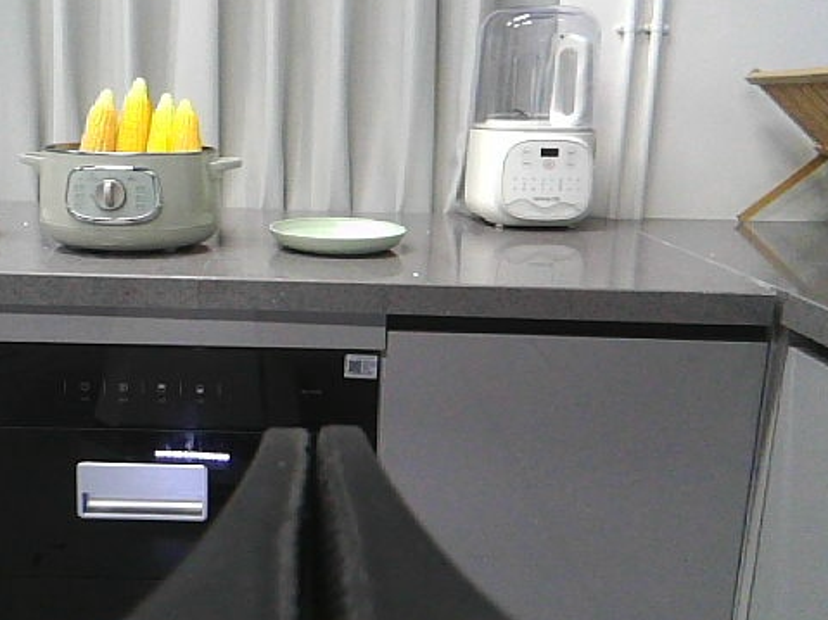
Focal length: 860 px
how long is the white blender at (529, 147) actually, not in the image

1.2 ft.

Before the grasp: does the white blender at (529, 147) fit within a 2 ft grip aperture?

Yes.

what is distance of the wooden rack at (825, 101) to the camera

4.5 ft.

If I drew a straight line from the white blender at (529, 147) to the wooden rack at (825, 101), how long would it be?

1.5 ft.

